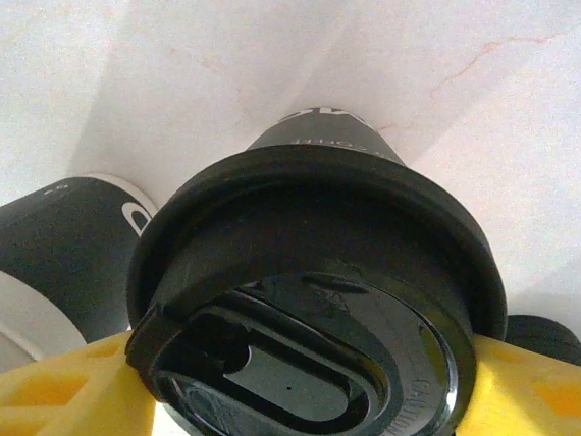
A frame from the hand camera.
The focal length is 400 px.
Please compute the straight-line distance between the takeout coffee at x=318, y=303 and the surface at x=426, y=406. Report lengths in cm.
3.6 centimetres
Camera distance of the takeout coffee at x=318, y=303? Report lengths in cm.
7.6 centimetres
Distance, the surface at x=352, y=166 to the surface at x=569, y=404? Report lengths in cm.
5.8 centimetres
